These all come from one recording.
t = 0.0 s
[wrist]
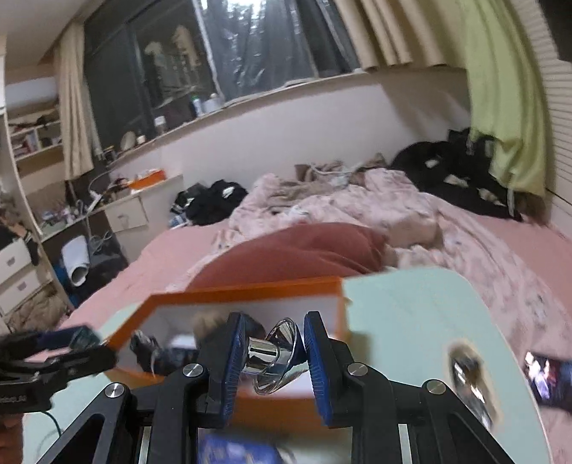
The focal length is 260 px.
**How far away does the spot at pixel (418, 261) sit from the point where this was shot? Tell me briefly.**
Somewhere near 53.8cm.

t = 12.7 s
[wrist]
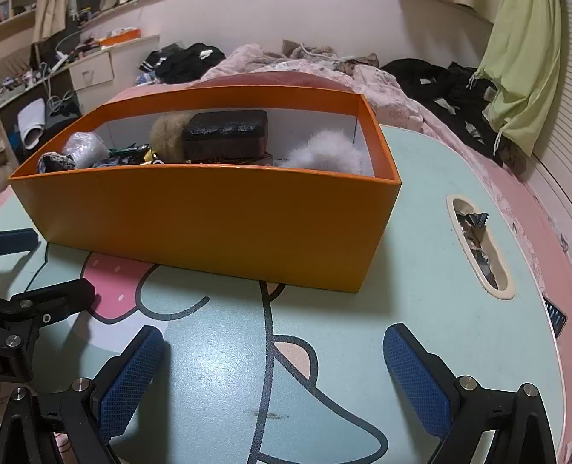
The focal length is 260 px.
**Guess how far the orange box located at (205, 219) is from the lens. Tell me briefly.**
I'd say 10.8cm.

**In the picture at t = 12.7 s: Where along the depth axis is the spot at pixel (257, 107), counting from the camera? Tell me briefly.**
Approximately 19.4cm.

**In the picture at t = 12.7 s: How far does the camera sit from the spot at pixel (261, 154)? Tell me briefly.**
Its depth is about 18.2cm.

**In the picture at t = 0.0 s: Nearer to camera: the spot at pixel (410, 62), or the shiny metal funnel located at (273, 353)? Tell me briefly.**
Closer: the shiny metal funnel located at (273, 353)

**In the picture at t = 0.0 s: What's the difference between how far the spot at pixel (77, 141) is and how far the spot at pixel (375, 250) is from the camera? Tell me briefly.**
Approximately 101.1cm.

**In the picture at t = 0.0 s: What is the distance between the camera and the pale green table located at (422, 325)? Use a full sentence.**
The camera is 23.0cm from the pale green table located at (422, 325).

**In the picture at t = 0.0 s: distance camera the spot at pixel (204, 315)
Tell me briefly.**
That's 26.1cm.

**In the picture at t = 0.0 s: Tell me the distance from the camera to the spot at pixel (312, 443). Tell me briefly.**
The depth is 14.8cm.

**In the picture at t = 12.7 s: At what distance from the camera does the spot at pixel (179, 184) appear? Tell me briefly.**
I'd say 9.6cm.

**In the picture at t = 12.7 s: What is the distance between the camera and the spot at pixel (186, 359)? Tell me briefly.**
10.1cm from the camera.

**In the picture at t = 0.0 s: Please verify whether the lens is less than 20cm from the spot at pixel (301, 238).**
no

